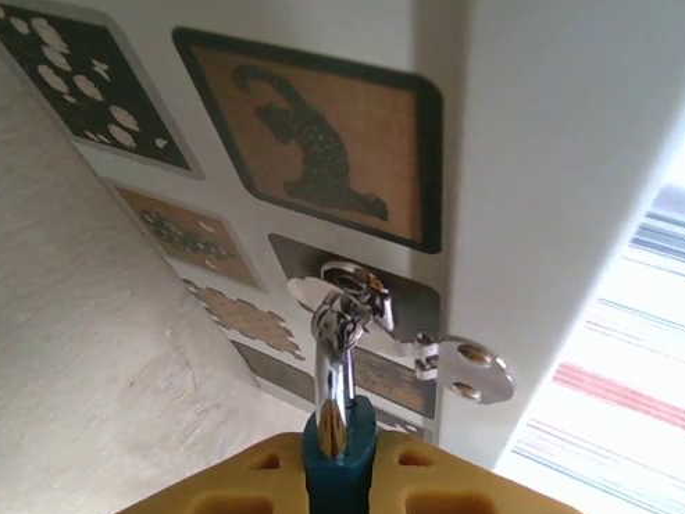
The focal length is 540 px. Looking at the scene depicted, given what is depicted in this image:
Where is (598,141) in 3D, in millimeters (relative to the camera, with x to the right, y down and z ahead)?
(20, -9, 43)

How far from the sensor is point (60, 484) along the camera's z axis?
11.7 centimetres

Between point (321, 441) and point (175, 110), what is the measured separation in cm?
4.7

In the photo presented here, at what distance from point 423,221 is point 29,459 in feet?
0.314

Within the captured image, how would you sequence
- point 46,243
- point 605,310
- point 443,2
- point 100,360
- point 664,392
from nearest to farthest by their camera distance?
point 443,2
point 46,243
point 100,360
point 664,392
point 605,310

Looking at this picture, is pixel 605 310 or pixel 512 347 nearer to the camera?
pixel 512 347

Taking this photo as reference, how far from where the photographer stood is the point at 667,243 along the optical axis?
2.522ft

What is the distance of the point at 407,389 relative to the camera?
0.108m

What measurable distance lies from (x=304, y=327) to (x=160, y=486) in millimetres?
82

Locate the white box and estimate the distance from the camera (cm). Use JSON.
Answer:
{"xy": [549, 142], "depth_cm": 4.5}

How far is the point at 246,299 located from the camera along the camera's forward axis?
4.62 inches

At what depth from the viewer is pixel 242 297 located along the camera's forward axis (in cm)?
11.7

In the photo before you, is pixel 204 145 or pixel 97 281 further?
pixel 97 281

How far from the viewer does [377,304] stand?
0.081m

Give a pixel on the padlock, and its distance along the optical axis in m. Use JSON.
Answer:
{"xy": [339, 460], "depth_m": 0.072}

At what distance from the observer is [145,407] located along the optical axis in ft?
0.448

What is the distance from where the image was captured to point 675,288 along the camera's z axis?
29.10 inches

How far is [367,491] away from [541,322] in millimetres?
34

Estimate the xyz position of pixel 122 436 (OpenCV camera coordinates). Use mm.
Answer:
(-54, 44, 132)
